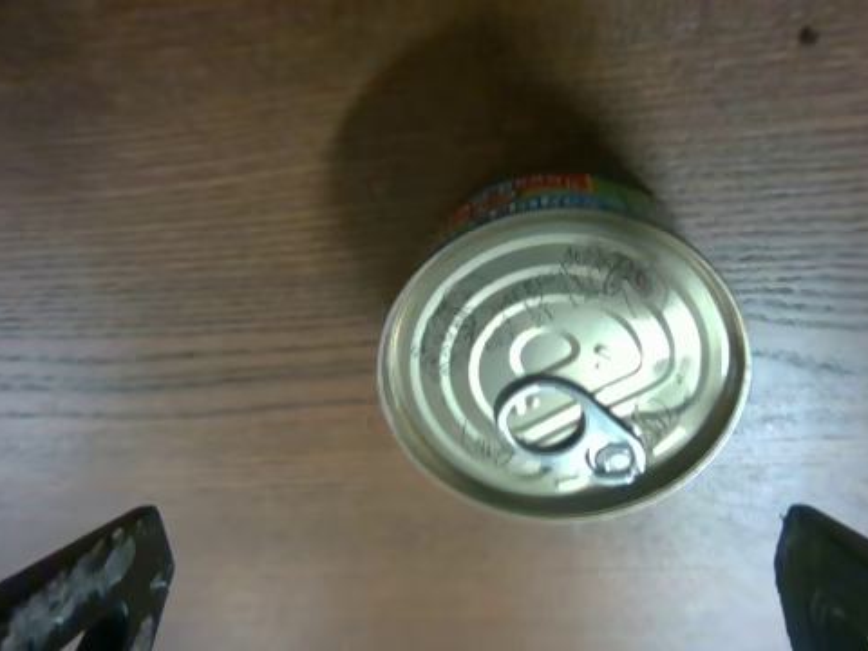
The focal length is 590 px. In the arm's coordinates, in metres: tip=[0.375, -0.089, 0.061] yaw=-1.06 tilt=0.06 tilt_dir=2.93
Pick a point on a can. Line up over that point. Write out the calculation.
Can: pixel (565, 362)
Where the gripper would land: (484, 407)
Error right in the picture ≈ 0.017 m
Error up in the picture ≈ 0.012 m
Picture right, in the arm's axes = (cos(yaw), sin(yaw)) = (cos(-1.06), sin(-1.06)) = (0.489, -0.872)
Picture up, in the arm's axes = (-sin(yaw), cos(yaw)) = (0.872, 0.489)
Move = error right × picture right + error up × picture up = 0.017 × (0.489, -0.872) + 0.012 × (0.872, 0.489) = (0.019, -0.009) m
New position = tip + move = (0.375, -0.089) + (0.019, -0.009) = (0.394, -0.098) m
Distance to move = √(0.019² + (-0.009)²) = 0.021 m
Lined up before moving (within 0.02 m)? 0.021 ≥ 0.02, so no
